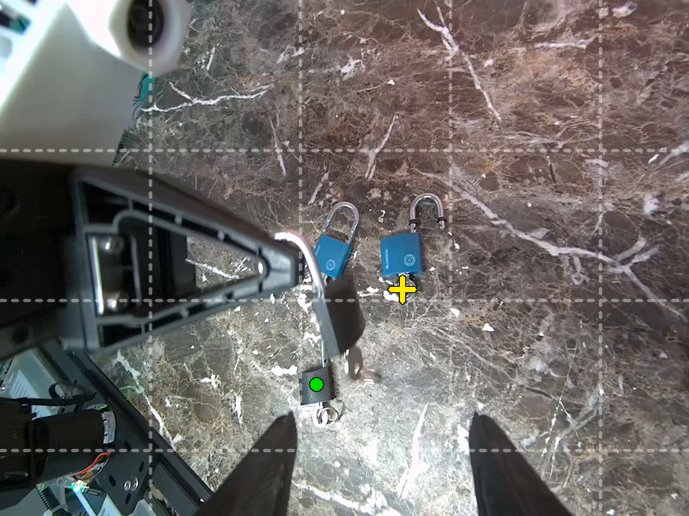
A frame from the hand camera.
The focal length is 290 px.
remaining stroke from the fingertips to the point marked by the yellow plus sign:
16 cm.
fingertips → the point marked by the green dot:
19 cm.
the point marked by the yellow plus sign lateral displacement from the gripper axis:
Right: 2 cm.
